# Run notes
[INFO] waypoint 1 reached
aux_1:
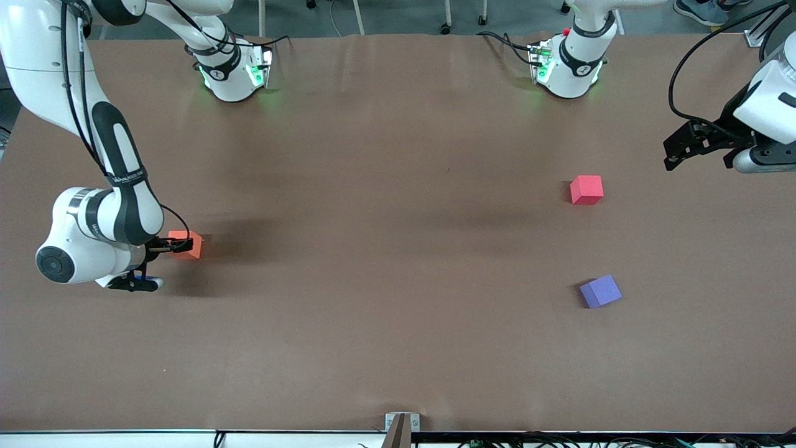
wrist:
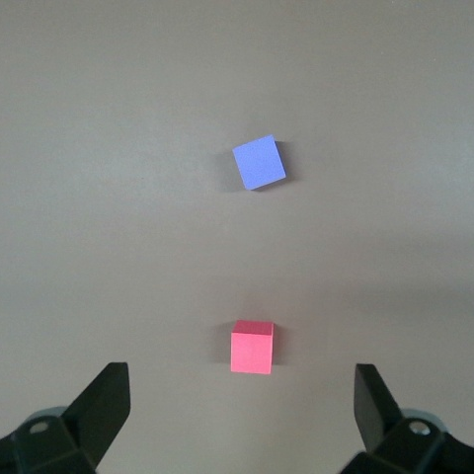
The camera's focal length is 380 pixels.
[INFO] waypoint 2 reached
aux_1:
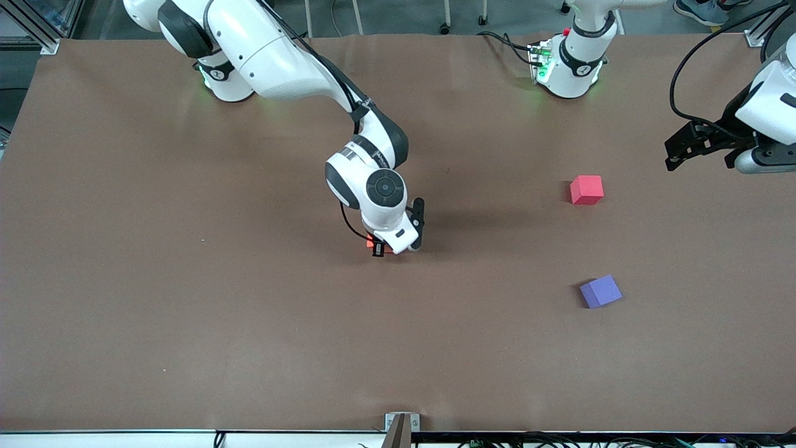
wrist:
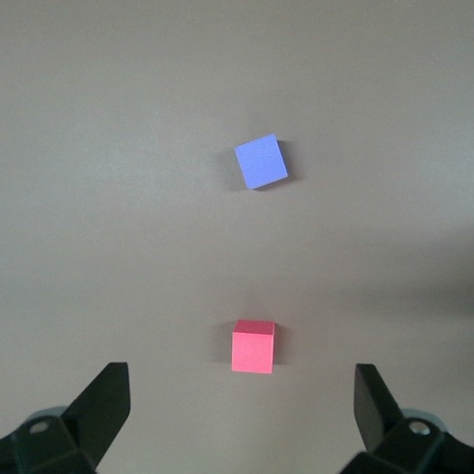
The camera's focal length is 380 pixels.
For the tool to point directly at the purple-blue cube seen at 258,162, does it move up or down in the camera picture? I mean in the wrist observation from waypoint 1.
The gripper should go up.
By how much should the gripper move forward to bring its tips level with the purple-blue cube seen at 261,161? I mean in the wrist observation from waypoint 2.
The purple-blue cube seen at 261,161: 38.8 cm.
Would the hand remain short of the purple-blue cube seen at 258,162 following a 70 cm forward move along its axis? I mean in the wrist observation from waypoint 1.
no
